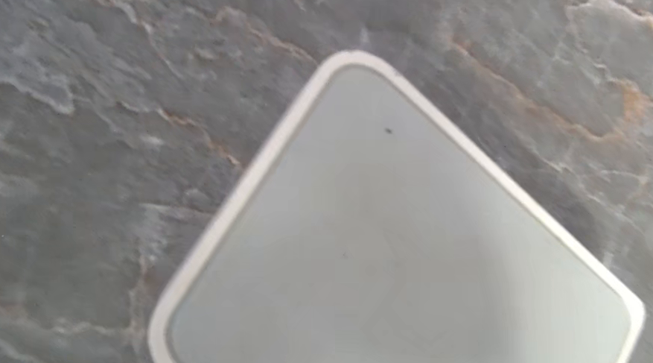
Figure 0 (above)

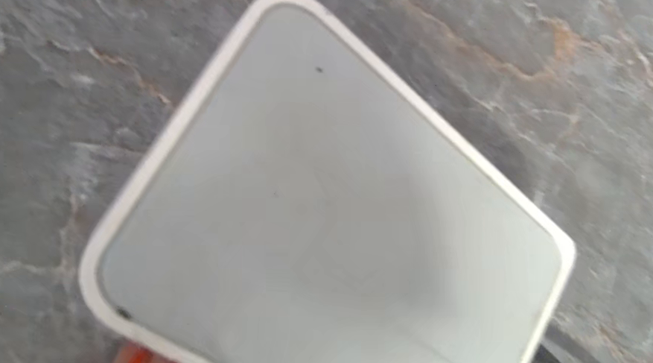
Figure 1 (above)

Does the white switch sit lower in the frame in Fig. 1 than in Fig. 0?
no

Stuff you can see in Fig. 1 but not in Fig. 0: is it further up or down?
down

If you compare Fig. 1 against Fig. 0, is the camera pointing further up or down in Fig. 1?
down

